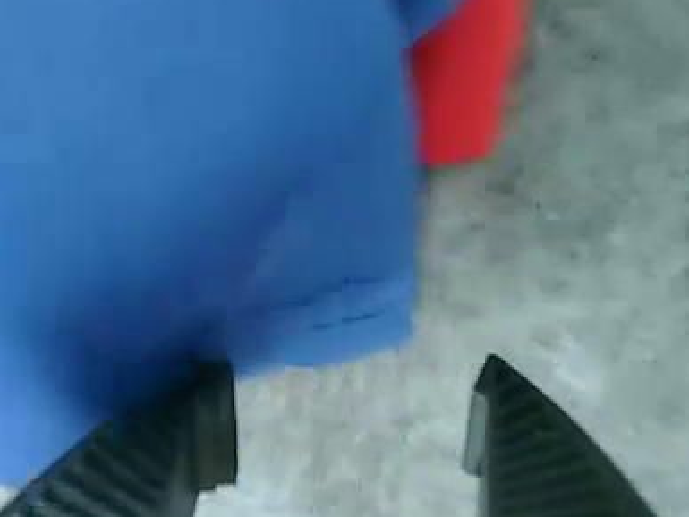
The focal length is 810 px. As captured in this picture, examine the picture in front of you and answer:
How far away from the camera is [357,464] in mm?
168

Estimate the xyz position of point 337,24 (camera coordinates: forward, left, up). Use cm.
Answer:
(8.2, 0.1, 2.4)

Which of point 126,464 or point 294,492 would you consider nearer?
point 126,464

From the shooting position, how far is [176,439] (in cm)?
10.9

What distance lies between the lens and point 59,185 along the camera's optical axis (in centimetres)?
7.4

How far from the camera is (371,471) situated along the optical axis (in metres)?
0.169

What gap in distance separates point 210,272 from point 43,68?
3.9 cm

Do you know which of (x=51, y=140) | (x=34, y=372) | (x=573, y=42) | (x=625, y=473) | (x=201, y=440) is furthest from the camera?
(x=625, y=473)

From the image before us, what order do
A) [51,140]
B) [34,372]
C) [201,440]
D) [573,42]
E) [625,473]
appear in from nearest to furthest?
[51,140] → [34,372] → [201,440] → [573,42] → [625,473]

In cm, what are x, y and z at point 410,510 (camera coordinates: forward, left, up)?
(17.2, -1.4, -5.3)

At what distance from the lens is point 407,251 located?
0.131 meters

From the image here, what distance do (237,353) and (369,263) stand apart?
0.026m

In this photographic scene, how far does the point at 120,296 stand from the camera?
0.299 feet

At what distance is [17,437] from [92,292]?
0.030m

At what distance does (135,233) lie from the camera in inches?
3.31

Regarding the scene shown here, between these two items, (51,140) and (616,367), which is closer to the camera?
(51,140)

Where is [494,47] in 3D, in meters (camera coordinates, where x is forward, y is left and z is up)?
(0.132, -0.024, 0.034)

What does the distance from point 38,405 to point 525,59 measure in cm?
9.8

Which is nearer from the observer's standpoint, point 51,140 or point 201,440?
point 51,140

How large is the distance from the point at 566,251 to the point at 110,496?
9.6 centimetres

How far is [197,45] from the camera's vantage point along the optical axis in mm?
71

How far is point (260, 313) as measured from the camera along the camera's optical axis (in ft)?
0.396
